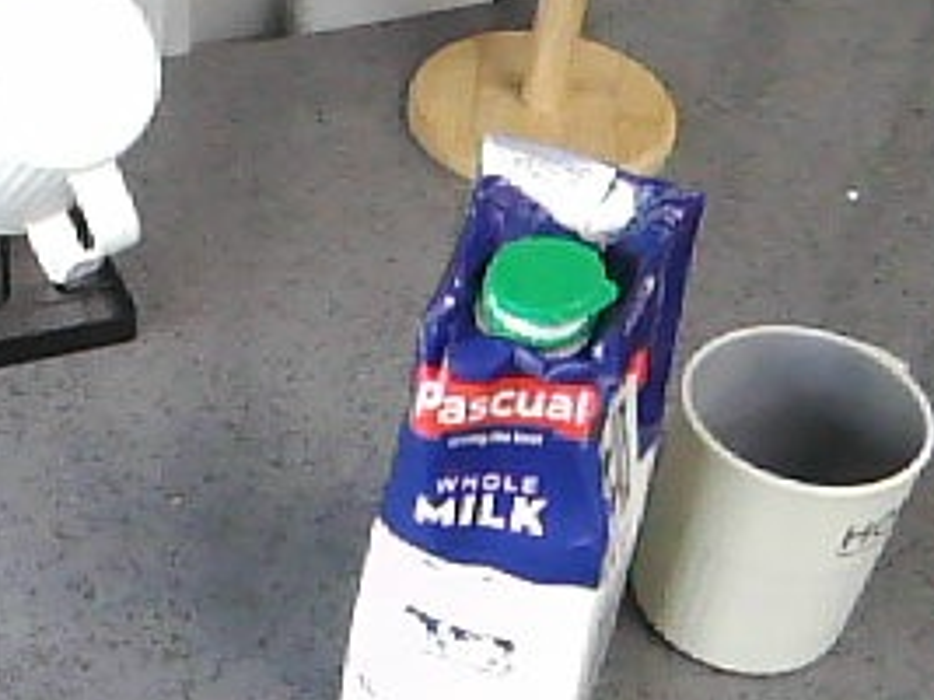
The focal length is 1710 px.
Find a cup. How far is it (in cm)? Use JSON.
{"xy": [799, 446], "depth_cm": 60.2}
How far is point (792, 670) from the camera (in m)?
0.594
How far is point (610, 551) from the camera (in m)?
0.482
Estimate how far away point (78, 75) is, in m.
0.593
